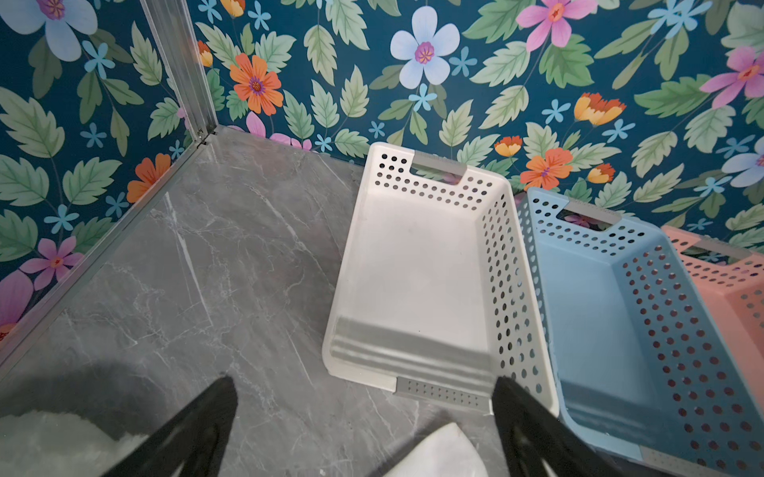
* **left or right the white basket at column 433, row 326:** Right
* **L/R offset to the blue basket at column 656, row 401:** Right 35.3 cm
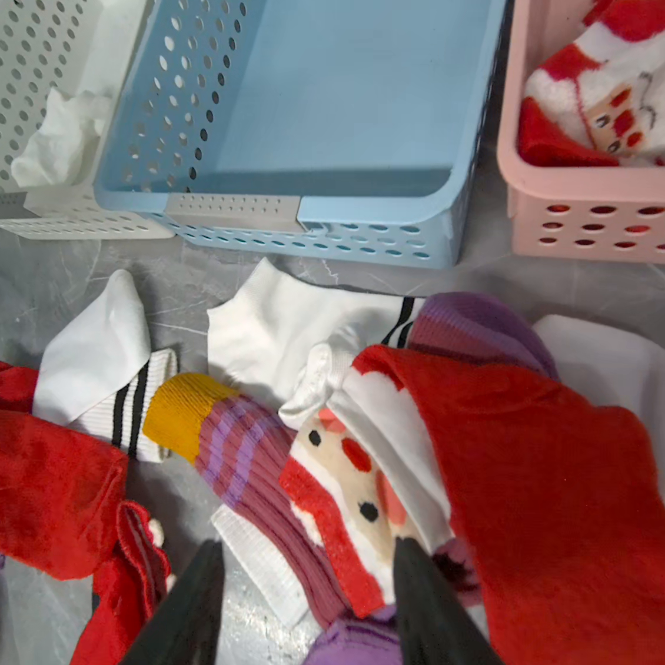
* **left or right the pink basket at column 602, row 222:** Right
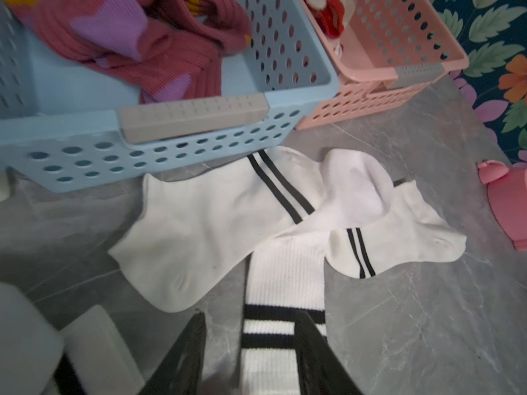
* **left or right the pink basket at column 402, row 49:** Right
